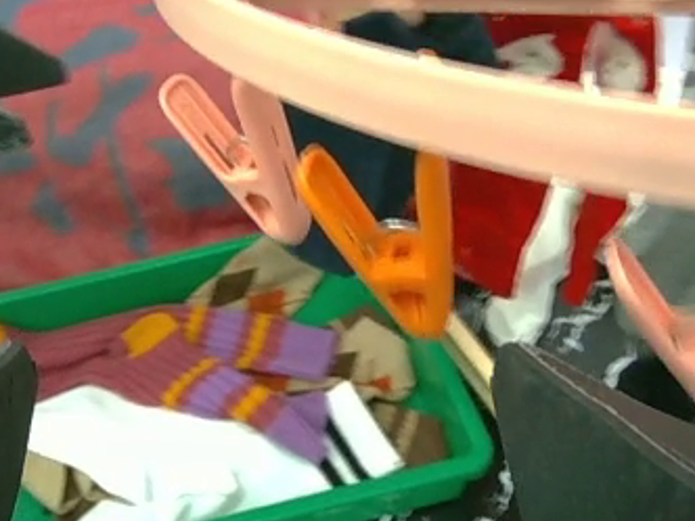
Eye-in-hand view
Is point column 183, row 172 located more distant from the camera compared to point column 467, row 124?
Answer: Yes
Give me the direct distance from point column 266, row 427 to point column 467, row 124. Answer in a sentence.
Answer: The Euclidean distance from point column 266, row 427 to point column 467, row 124 measures 43.0 centimetres.
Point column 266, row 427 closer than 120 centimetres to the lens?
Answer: Yes
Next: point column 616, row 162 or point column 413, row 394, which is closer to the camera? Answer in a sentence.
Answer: Looking at point column 616, row 162 and point column 413, row 394, what sits nearer the lens is point column 616, row 162.
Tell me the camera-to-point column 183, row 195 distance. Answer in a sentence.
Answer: Point column 183, row 195 is at a depth of 66.2 centimetres.
